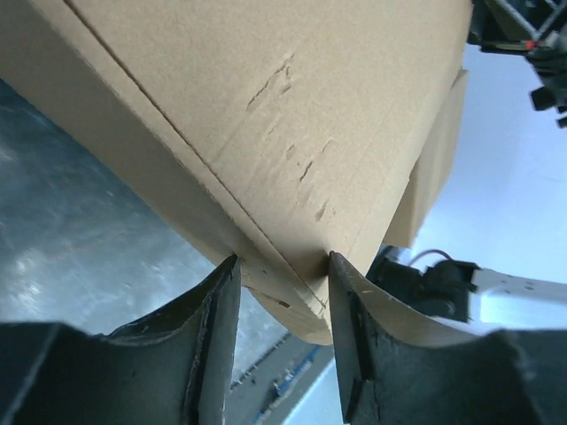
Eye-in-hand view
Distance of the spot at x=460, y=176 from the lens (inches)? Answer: 29.8in
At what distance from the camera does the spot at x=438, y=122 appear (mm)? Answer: 440mm
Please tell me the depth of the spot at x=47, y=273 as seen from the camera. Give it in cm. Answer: 14.2cm
